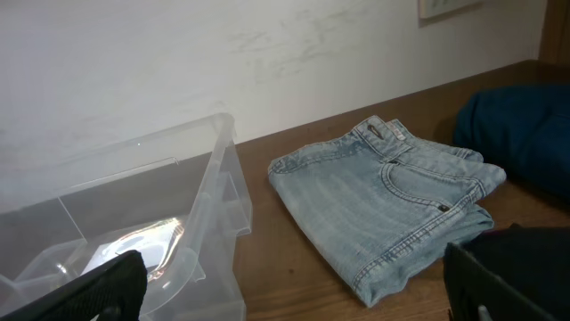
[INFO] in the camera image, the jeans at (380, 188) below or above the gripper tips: above
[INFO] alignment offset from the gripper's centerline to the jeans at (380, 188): right: 11 centimetres; down: 10 centimetres
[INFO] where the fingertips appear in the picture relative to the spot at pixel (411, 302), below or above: above
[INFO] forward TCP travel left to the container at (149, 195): 30 centimetres
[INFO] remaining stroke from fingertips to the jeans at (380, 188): 22 centimetres
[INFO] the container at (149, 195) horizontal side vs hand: left
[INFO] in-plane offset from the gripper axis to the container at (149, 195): left: 20 centimetres; down: 16 centimetres
